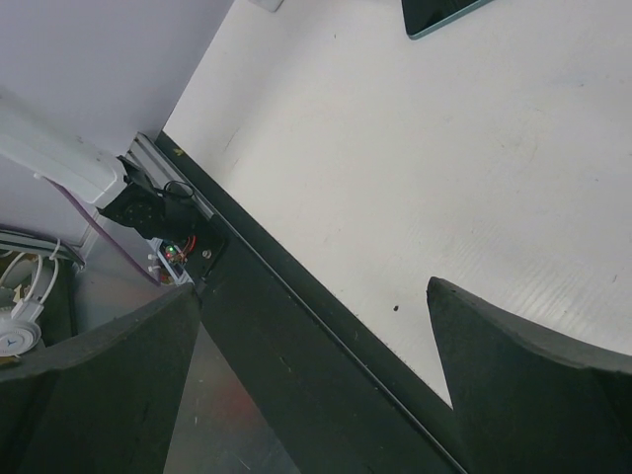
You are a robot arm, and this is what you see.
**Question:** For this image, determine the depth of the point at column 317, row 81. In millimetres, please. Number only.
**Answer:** 531

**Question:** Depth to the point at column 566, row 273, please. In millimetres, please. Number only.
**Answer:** 313

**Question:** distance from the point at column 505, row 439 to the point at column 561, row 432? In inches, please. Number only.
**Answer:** 0.9

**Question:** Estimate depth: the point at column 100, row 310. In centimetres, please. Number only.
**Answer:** 73.5

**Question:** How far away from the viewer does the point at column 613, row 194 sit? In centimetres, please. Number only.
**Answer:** 30.7

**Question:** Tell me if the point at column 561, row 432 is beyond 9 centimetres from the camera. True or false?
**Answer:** false

